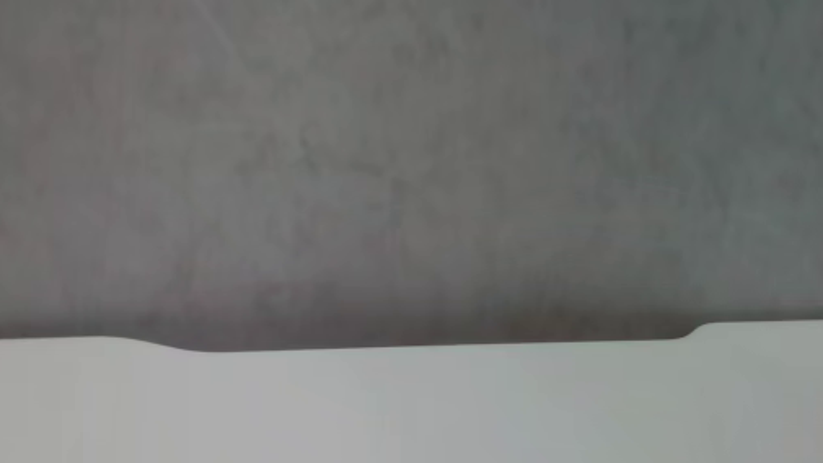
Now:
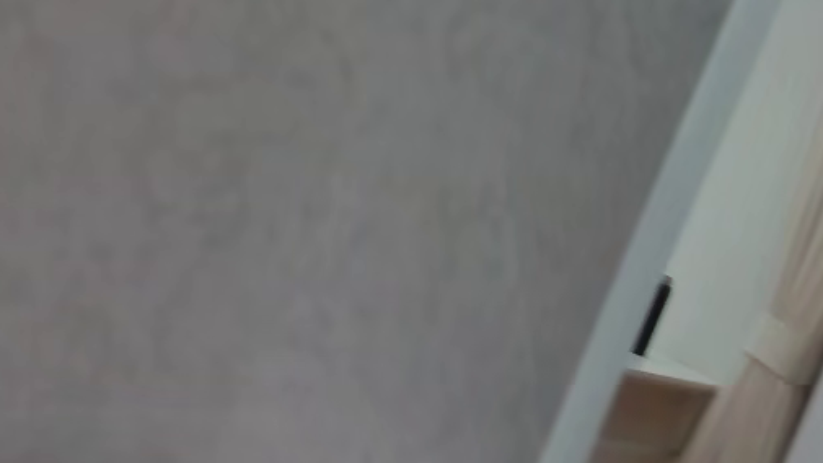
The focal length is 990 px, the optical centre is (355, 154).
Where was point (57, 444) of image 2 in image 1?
[578, 246]
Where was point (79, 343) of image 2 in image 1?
[579, 154]
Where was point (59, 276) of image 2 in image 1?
[553, 95]
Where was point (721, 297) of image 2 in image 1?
out of view
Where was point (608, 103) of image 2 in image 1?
out of view
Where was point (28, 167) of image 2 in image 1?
[513, 1]
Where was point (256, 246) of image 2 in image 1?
[723, 44]
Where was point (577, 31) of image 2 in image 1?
out of view
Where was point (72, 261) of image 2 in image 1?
[562, 80]
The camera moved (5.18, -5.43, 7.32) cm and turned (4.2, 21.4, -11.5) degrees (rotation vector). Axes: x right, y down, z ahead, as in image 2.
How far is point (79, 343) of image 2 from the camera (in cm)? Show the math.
Same point in image 1: (579, 154)
Lens distortion: small
With the camera's turn undone = (579, 154) rotated by (-4.2, -21.4, 11.5) degrees = (195, 234)
Parallax in x = 195 − 79 = 116 px
Pixels from centre = 195 − 355 = -160 px
Depth = (focal length × move right − pixels from centre × move ahead) ÷ parallax = (990 × 5.18 − (-160) × 7.32) ÷ 116 = (5128.2 − (-1171.2)) ÷ 116 = 6299.4 ÷ 116 = 54.3 cm
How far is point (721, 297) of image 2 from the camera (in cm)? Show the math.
Same point in image 1: out of view, so can't triangulate
Depth by eye ≈ 196.3 cm
